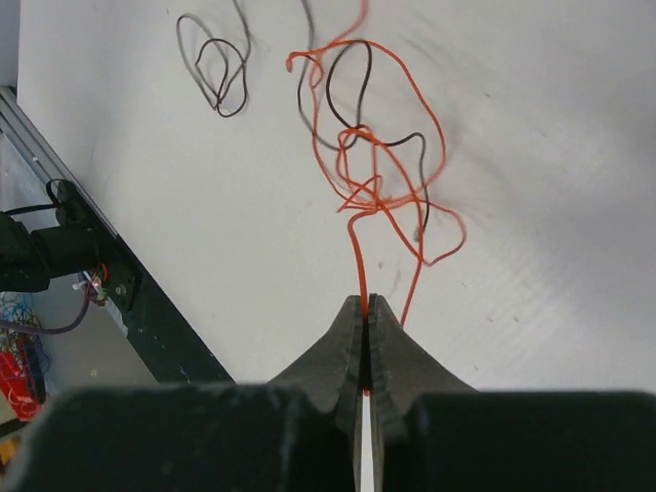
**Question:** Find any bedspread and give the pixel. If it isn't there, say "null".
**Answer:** null

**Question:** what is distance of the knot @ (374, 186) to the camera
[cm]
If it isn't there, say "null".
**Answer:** 30.8

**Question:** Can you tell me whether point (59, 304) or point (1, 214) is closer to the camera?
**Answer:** point (1, 214)

